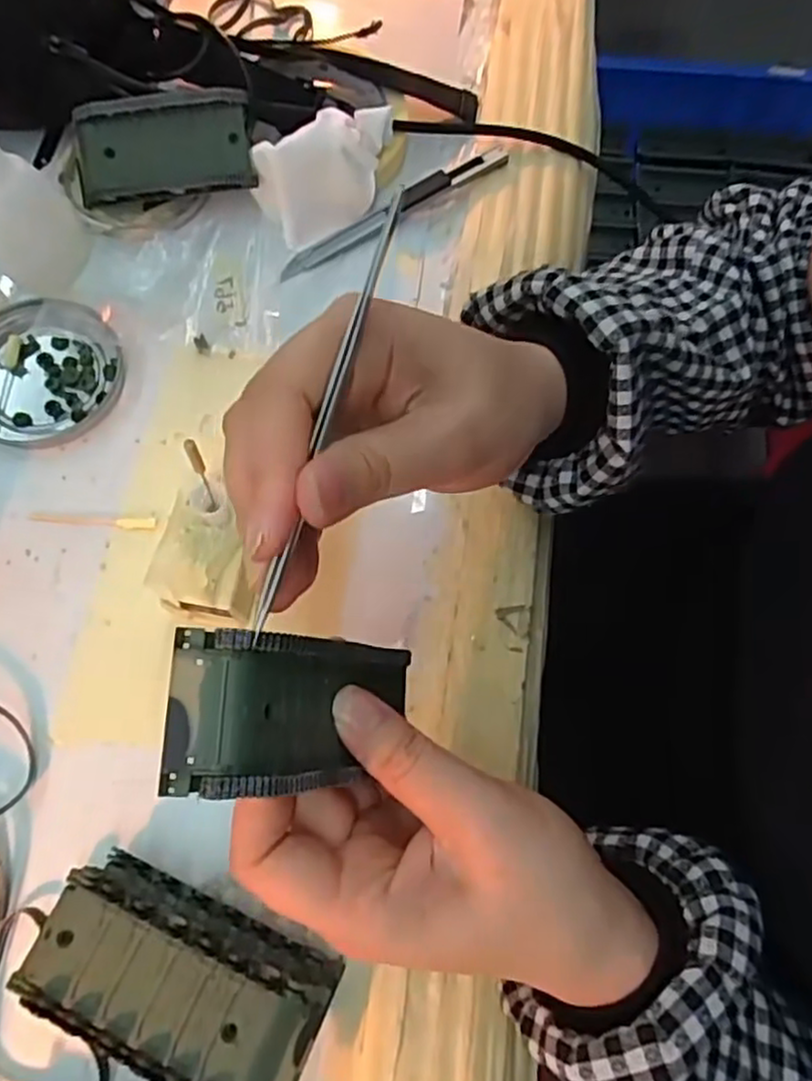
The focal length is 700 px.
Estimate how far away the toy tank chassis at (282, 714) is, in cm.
21.1
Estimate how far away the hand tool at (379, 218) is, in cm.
37.1
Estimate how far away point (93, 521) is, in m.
0.318
